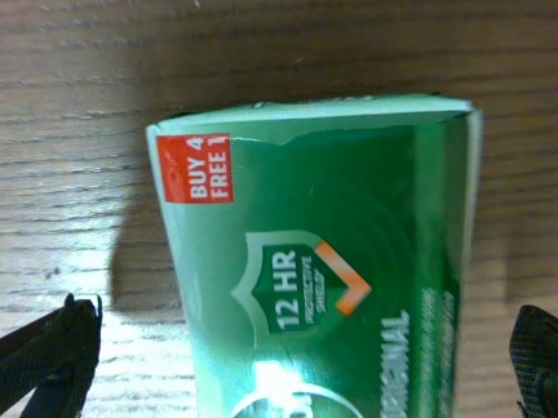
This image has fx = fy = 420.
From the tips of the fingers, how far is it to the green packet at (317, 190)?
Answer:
Approx. 44 mm
